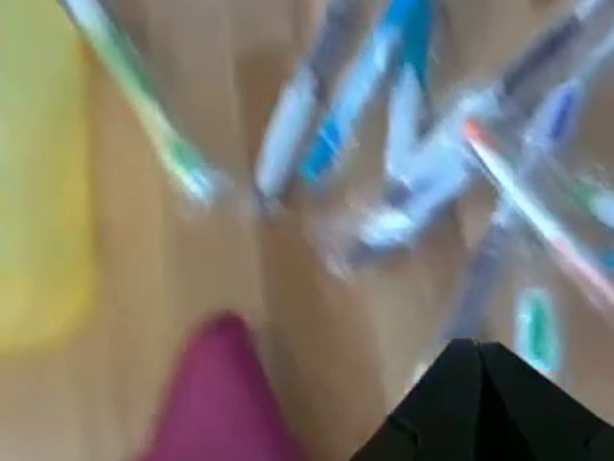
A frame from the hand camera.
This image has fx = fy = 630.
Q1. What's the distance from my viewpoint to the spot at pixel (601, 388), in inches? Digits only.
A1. 8.2

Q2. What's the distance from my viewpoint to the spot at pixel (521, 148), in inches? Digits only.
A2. 9.8

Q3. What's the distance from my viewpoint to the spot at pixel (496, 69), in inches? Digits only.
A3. 10.9

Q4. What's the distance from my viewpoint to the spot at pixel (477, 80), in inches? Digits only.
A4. 10.9

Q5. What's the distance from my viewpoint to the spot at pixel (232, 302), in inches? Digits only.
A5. 10.7

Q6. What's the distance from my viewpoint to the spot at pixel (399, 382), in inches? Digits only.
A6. 9.3

